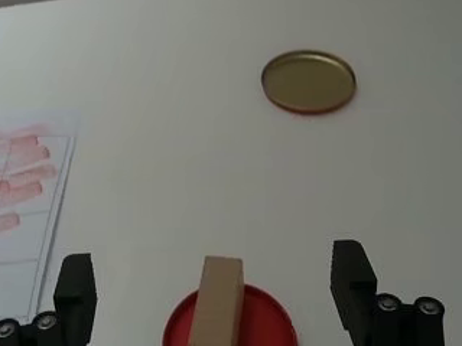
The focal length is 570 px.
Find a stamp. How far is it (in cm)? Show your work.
Position in the image: (217, 313)
Edge pixels: (194, 314), (239, 320)
Apparent span = √((239 − 194)² + (320 − 314)²) = 45 px
Physical span ≈ 2.0 cm
Depth = focal length × physical span / apparent span = 570 × 2.0 / 45 = 25.3 cm
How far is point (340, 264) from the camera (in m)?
0.166
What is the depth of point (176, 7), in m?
0.492
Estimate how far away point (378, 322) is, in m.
0.145
